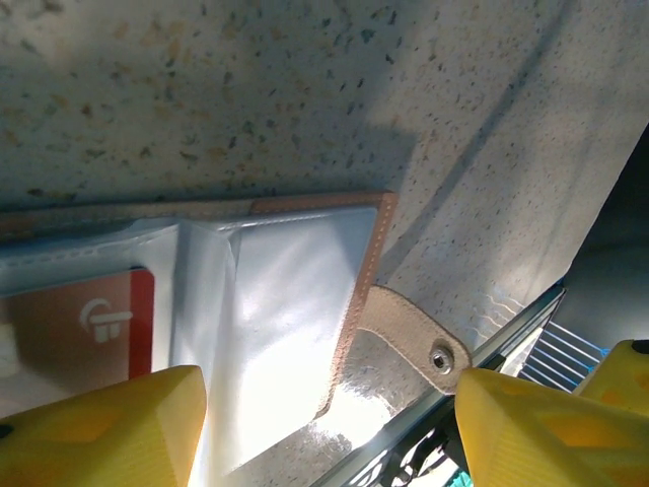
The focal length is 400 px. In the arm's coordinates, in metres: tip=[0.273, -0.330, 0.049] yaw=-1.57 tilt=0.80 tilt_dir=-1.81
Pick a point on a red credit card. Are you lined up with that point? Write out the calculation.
Red credit card: pixel (77, 337)
Spot straight below the gripper: (263, 327)
Error right in the image ≈ -0.039 m
Error up in the image ≈ 0.025 m (as if seen from straight overhead; perspective puts the point's pixel below the landing spot)
Image right, in the arm's axes = (cos(yaw), sin(yaw)) = (cos(-1.57), sin(-1.57)) = (0.001, -1.000)
Image up, in the arm's axes = (-sin(yaw), cos(yaw)) = (1.000, 0.001)
Move = error right × image right + error up × image up = -0.039 × (0.001, -1.000) + 0.025 × (1.000, 0.001) = (0.025, 0.039) m
New position = tip + move = (0.273, -0.330) + (0.025, 0.039) = (0.298, -0.291) m
Distance to move = √(0.025² + 0.039²) = 0.046 m
Lined up (within 0.02 m)? 0.046 ≥ 0.02, so no
